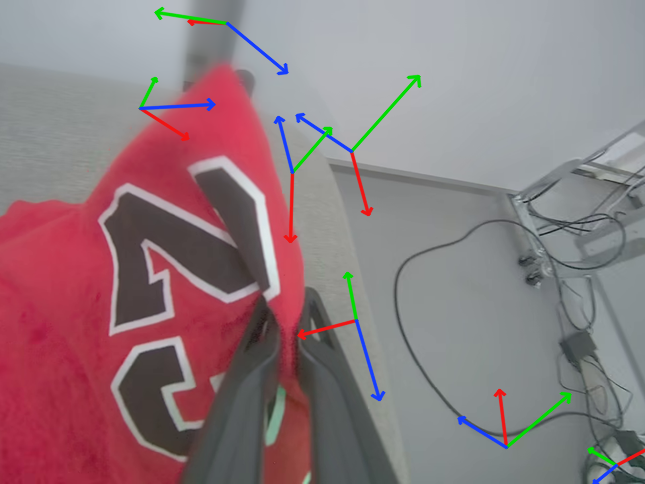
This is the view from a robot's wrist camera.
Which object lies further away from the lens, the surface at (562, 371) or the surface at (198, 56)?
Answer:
The surface at (562, 371)
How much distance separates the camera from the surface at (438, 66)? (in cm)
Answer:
61 centimetres
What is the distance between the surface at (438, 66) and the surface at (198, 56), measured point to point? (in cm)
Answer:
42 centimetres
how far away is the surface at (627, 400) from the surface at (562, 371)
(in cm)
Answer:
18 centimetres
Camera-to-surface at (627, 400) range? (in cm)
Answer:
84 centimetres
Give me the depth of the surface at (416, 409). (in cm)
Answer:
62 centimetres
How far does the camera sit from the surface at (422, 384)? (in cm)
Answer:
65 centimetres
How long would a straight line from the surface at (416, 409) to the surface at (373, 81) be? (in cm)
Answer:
60 centimetres
